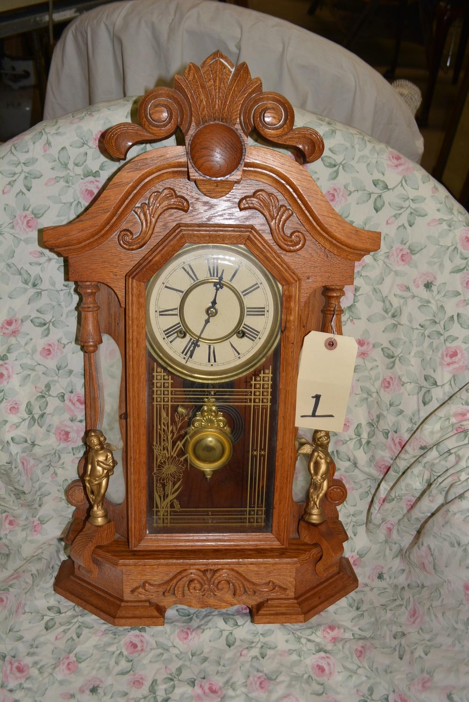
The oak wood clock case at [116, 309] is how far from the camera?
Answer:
About 1053 millimetres
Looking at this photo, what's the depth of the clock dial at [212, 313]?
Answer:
About 1018 millimetres
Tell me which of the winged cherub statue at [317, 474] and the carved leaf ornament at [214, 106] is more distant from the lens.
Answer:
The winged cherub statue
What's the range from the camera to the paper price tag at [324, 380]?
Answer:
About 1055 millimetres
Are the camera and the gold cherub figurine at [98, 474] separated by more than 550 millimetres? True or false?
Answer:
True
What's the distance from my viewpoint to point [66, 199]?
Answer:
About 1109 millimetres
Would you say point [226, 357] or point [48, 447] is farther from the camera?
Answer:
Point [48, 447]
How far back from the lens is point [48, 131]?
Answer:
About 1081 millimetres
